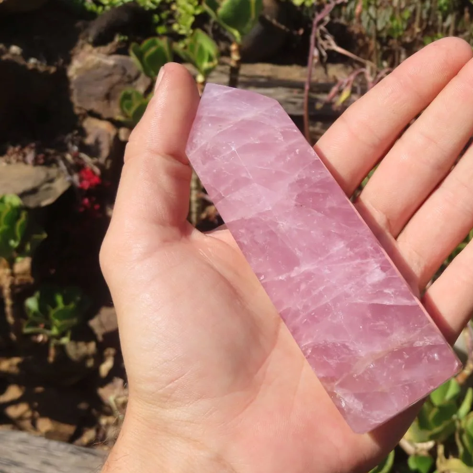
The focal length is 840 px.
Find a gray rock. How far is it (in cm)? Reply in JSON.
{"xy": [103, 82], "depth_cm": 80.2}
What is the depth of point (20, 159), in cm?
72.9
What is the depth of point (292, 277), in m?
0.466
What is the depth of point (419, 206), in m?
0.523
